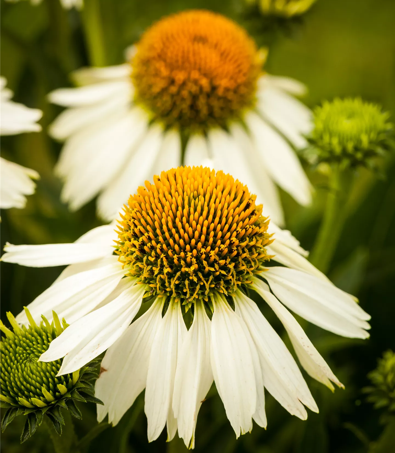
> Let me check the distance from the spiky disc floret at column 193, row 234 to the white coneflower at column 178, row 104. Report lengths in m.
0.075
> Let me check the distance from the flower stem at column 331, row 220 to the drooping white petal at column 192, row 375. Report lengths in m.
0.074
> Quick check: width of the flower stem at column 331, row 220? Report lengths in m.
0.006
